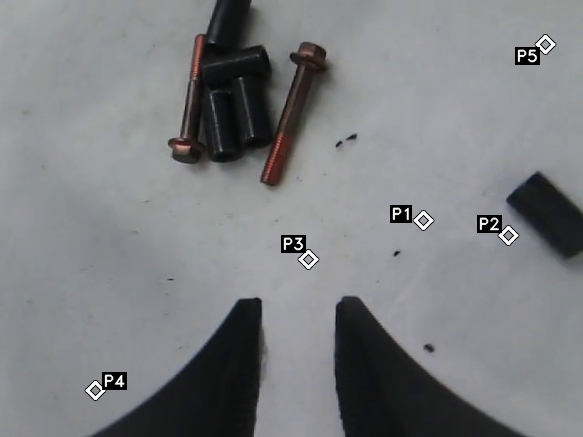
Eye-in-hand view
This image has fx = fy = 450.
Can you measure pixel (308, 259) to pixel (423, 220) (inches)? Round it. About 2 inches.
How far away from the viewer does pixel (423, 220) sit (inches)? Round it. About 8 inches.
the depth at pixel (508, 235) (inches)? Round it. About 7 inches.
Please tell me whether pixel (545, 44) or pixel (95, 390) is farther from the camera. Pixel (95, 390).
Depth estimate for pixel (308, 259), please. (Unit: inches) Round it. About 8 inches.
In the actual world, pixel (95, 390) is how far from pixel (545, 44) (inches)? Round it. About 11 inches.
